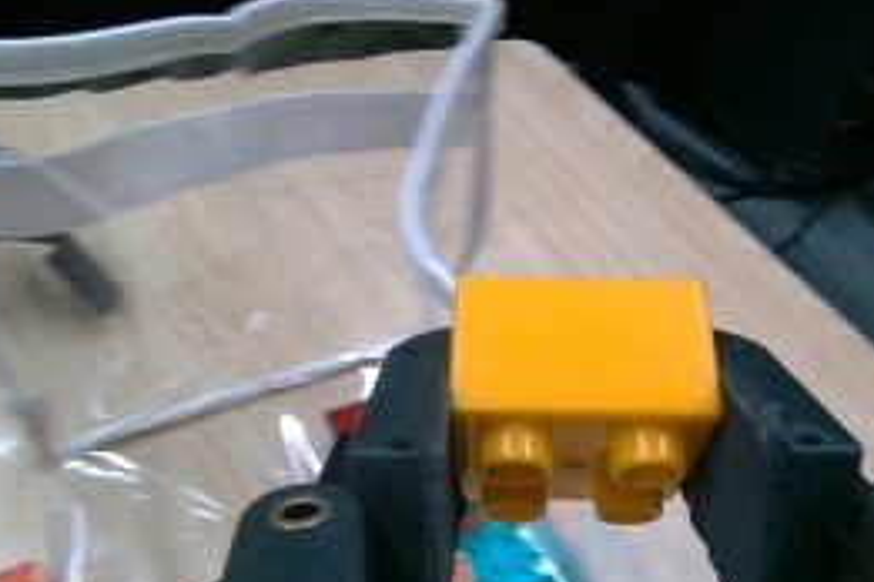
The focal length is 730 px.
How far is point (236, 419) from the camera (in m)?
0.35
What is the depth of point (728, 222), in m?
0.53
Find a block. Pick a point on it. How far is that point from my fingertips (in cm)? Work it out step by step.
Where the fingertips would meet: pixel (569, 390), depth ~ 11.2 cm
Block: pixel (584, 376), depth ~ 8.3 cm
Ahead = object depth - fingertip depth = 8.3 - 11.2 = -2.9 cm
Right of the fingertips ~ -0.1 cm
Down from the fingertips ~ -0.4 cm
Total distance = sqrt(ahead**2 + right**2 + down**2) = sqrt((-2.9)**2 + (-0.1)**2 + (-0.4)**2) = 2.9 cm
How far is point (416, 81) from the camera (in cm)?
59.0
